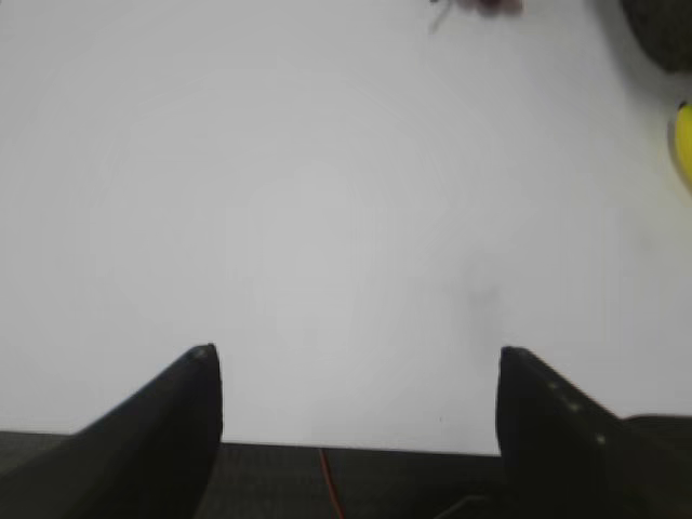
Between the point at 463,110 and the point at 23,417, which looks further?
the point at 463,110

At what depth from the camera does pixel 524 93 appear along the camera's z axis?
1.291 ft

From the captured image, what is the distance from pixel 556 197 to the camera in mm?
361

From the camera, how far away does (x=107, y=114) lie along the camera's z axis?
1.251 feet

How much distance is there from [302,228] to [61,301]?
154 millimetres

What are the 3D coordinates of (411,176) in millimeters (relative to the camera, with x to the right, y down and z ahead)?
(43, -47, 366)

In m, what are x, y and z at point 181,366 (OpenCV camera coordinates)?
(-0.033, 0.024, 0.105)

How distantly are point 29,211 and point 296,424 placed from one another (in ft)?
0.732

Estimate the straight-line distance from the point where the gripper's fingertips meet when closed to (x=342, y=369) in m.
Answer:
0.200

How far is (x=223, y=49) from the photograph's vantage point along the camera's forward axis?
0.405 m

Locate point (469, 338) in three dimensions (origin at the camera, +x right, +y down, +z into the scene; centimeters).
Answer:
(7.3, 5.7, 32.3)

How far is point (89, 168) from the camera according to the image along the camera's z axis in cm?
36.4

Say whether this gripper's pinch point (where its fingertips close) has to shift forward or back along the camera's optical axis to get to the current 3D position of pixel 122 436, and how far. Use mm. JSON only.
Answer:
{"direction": "back", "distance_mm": 39}

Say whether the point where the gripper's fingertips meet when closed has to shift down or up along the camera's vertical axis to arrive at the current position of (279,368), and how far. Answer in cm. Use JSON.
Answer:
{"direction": "down", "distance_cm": 4.1}

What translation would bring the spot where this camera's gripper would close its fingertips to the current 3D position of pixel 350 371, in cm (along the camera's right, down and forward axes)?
(-0.1, 4.3, 19.5)

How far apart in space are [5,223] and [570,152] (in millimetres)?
382

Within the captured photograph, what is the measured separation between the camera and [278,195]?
35.9 cm

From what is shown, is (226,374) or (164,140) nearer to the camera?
(226,374)

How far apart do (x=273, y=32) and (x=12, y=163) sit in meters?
0.207

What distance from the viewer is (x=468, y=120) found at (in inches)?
15.12

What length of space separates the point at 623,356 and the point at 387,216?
167mm

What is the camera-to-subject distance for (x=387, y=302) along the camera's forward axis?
33.2 centimetres

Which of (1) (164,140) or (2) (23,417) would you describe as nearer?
(2) (23,417)

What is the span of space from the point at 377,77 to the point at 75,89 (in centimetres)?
22.1

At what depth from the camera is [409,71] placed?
1.311ft
